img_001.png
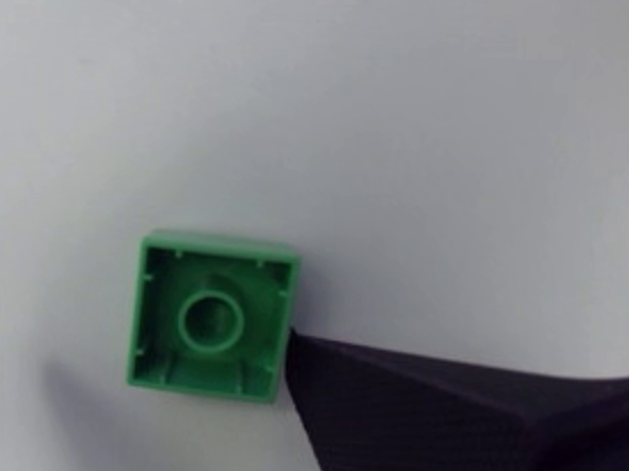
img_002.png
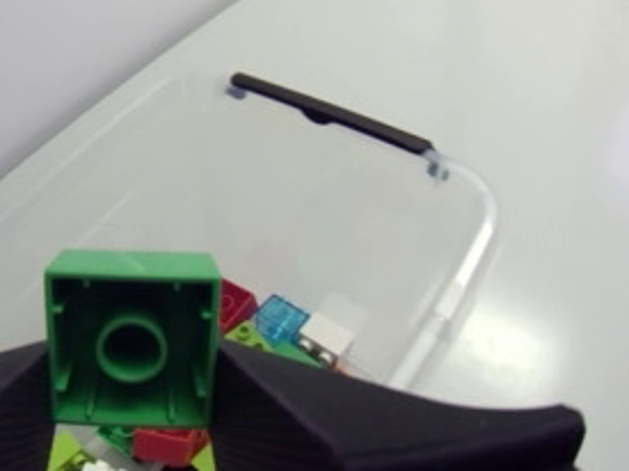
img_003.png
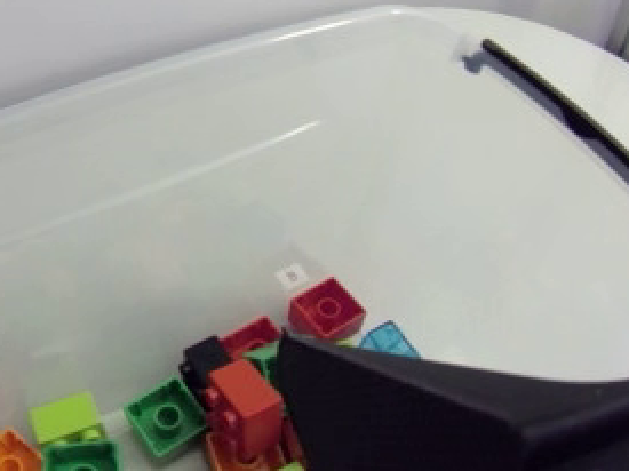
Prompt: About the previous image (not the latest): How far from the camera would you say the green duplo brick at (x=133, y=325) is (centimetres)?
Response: 9.7 cm

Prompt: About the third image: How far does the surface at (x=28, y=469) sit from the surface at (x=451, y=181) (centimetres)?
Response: 23.4 cm

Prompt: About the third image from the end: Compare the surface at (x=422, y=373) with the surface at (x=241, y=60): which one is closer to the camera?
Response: the surface at (x=422, y=373)

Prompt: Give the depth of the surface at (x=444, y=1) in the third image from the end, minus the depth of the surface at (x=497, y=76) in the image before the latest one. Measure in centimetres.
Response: -41.7 cm

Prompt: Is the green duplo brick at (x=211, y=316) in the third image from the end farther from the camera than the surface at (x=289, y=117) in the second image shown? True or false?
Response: false

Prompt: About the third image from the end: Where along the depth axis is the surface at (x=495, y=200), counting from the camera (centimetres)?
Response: 13.2 cm

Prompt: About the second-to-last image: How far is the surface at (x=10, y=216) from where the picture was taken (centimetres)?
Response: 20.4 cm

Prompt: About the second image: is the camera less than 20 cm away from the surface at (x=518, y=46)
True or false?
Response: false

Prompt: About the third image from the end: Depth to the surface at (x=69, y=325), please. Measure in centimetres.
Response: 11.8 cm

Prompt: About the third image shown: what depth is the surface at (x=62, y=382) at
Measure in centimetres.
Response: 20.9 cm

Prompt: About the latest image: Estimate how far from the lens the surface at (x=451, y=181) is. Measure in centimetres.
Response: 23.2 cm

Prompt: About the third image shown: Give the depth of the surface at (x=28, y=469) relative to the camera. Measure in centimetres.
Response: 19.6 cm

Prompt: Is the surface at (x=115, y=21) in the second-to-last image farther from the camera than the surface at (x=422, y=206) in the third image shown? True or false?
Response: true

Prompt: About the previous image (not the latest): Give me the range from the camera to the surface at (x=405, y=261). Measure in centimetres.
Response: 25.8 cm

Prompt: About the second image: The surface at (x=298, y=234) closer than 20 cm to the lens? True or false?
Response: false

